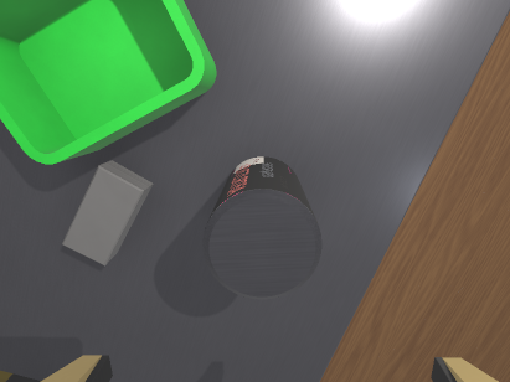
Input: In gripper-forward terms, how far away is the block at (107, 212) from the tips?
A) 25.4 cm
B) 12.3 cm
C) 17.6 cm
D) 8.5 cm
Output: C)
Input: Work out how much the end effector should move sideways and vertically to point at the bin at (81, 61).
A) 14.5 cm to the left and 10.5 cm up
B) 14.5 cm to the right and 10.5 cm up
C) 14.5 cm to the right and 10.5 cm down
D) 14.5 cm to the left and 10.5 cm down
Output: A)
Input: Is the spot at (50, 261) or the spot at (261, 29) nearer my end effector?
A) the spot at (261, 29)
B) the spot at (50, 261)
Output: A)
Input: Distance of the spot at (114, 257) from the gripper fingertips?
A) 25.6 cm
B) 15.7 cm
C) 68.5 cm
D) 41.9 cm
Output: A)
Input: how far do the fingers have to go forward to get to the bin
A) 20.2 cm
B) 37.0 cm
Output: A)
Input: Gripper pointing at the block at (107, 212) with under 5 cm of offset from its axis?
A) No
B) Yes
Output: A)
